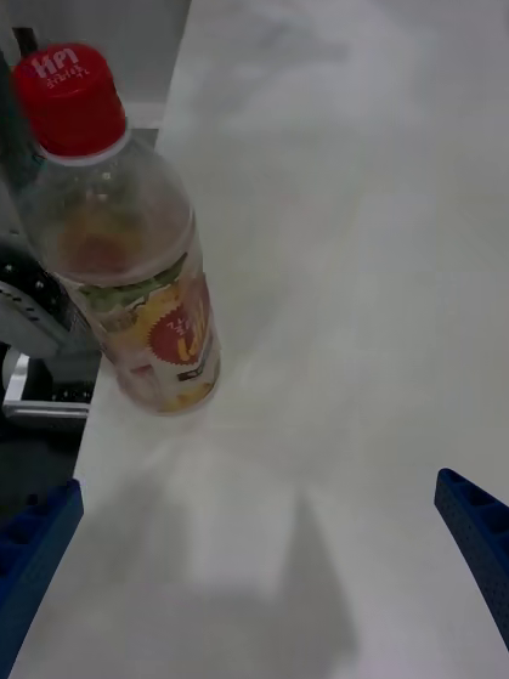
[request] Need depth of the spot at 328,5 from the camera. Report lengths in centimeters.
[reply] 58.4 centimeters
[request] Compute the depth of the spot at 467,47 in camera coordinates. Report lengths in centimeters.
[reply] 53.3 centimeters
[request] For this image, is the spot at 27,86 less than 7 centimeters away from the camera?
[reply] no
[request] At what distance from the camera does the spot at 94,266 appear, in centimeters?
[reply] 18.4 centimeters
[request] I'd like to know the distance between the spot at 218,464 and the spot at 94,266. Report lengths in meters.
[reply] 0.154 meters
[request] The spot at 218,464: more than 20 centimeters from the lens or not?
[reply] yes
